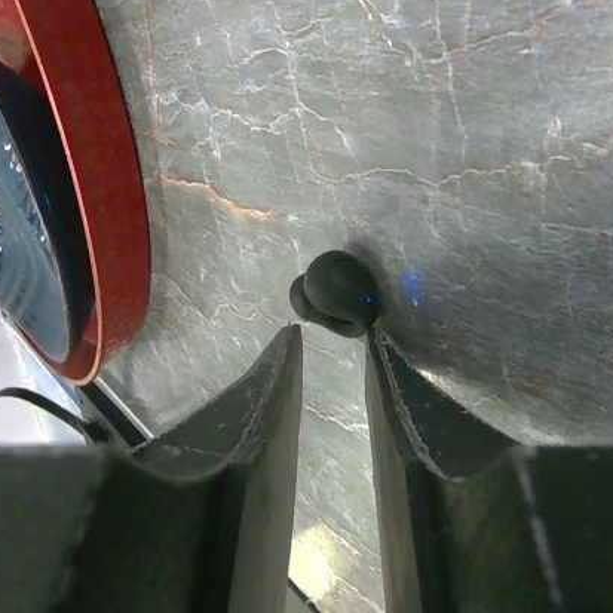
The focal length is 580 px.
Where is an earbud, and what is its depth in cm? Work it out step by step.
Location: (337, 293)
Opposite edges: (307, 270), (372, 324)
Apparent span = sqrt((372 - 307)^2 + (324 - 270)^2) = 85 px
Actual span ≈ 2.1 cm
Depth = focal length * actual span / apparent span = 580 * 2.1 / 85 = 14.3 cm
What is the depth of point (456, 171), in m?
0.115
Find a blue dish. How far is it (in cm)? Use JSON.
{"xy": [21, 272], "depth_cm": 34.0}
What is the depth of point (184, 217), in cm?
20.7
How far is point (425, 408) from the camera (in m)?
0.091
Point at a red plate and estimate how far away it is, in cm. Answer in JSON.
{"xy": [5, 18], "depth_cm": 27.2}
